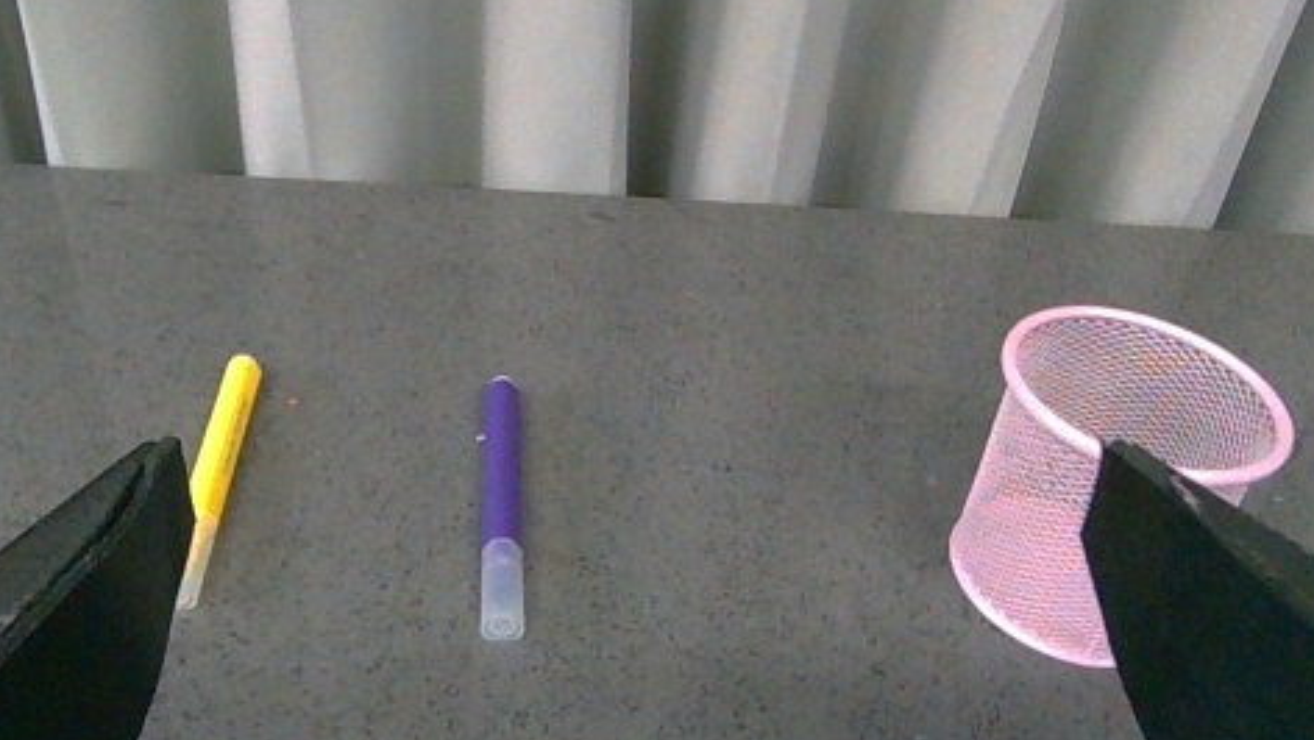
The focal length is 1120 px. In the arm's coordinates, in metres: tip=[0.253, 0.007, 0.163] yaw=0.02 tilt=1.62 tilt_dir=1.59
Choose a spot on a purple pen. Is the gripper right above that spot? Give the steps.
Purple pen: at (499, 502)
Going straight down, the gripper lands: below the image
Offset right in the image: about -0.011 m
Offset up in the image: about 0.262 m
Image right, in the arm's axes = (cos(yaw), sin(yaw)) = (cos(0.02), sin(0.02)) = (1.000, 0.020)
Image up, in the arm's axes = (-sin(yaw), cos(yaw)) = (-0.020, 1.000)
Move = offset right * image right + offset up * image up = -0.011 * (1.000, 0.020) + 0.262 * (-0.020, 1.000) = (-0.016, 0.262) m
Target = tip + move = (0.253, 0.007) + (-0.016, 0.262) = (0.237, 0.269) m
Distance to move = sqrt((-0.016)^2 + 0.262^2) = 0.262 m
Lined up (within 0.02 m)? 0.262 >= 0.02, so no
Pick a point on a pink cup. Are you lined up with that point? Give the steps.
Pink cup: at (1034, 521)
Going straight down, the gripper lands: below the image
Offset right in the image: about 0.171 m
Offset up in the image: about 0.212 m
Image right, in the arm's axes = (cos(yaw), sin(yaw)) = (cos(0.02), sin(0.02)) = (1.000, 0.020)
Image up, in the arm's axes = (-sin(yaw), cos(yaw)) = (-0.020, 1.000)
Move = offset right * image right + offset up * image up = 0.171 * (1.000, 0.020) + 0.212 * (-0.020, 1.000) = (0.167, 0.215) m
Target = tip + move = (0.253, 0.007) + (0.167, 0.215) = (0.420, 0.222) m
Distance to move = sqrt(0.167^2 + 0.215^2) = 0.272 m
Lined up (within 0.02 m)? 0.272 >= 0.02, so no
